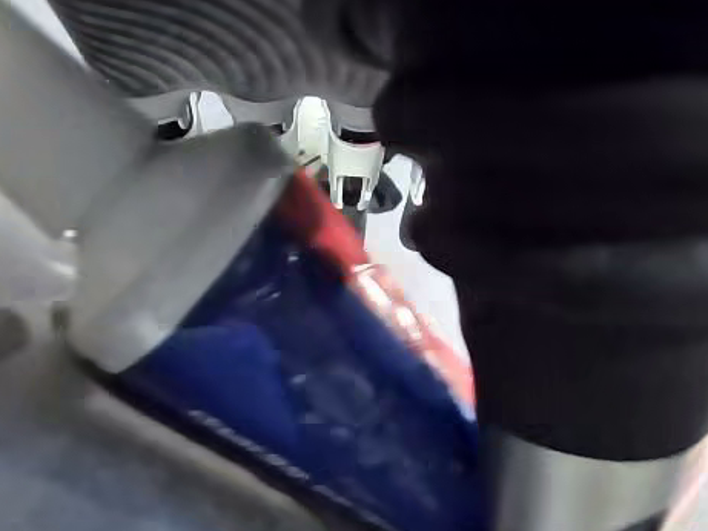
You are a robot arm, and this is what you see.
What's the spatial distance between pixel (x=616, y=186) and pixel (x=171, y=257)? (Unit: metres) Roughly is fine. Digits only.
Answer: 0.07
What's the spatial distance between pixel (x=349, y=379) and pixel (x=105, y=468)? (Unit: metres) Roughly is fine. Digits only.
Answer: 0.05
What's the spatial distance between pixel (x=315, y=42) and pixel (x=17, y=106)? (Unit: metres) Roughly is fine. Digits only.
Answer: 0.05
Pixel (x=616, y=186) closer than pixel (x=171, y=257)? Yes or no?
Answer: yes
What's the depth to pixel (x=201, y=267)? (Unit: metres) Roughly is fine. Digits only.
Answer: 0.09
